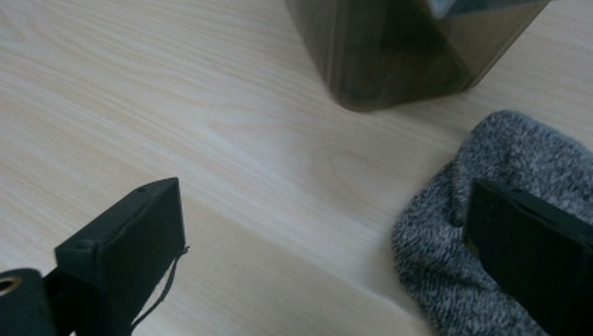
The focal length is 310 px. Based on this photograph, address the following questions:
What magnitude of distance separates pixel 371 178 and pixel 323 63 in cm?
9.5

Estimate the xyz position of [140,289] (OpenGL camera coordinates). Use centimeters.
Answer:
(-3.5, -2.7, -6.8)

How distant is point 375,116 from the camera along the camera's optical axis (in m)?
0.224

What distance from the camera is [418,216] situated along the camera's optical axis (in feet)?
0.509

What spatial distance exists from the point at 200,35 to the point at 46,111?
133 mm

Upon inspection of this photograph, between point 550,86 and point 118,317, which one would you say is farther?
point 550,86

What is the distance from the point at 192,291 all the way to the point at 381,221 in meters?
0.112

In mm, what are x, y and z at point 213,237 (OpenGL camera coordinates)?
(-47, -40, -174)

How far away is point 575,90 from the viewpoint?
243 mm

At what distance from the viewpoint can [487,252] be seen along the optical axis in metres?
0.079

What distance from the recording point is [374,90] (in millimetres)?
206

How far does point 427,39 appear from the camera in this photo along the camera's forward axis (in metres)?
0.171

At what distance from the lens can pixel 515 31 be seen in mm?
184

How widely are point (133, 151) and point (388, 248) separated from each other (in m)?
0.174

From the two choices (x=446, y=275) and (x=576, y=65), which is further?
(x=576, y=65)

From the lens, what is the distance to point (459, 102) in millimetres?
234

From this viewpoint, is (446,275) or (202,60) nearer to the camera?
(446,275)

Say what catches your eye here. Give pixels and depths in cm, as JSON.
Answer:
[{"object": "grey knitted sock", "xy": [519, 160], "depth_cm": 15.6}]
